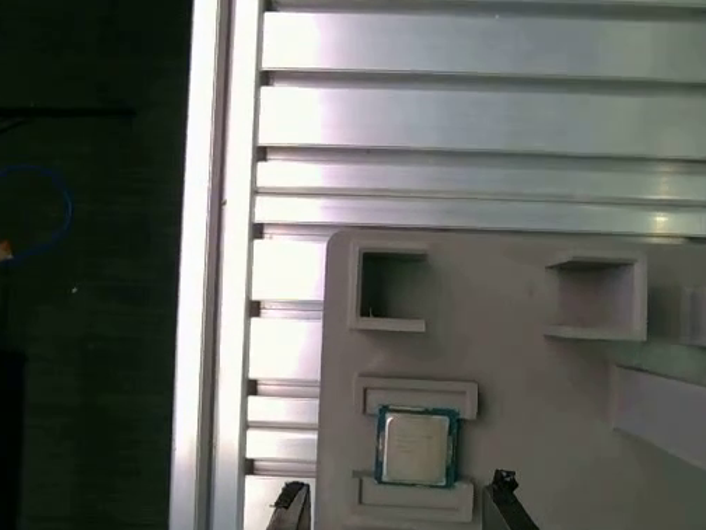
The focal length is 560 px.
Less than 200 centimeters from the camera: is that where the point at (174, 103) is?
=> yes
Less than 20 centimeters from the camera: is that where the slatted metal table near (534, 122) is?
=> no
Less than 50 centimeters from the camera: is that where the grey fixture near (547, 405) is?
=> yes
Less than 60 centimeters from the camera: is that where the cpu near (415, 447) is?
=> yes
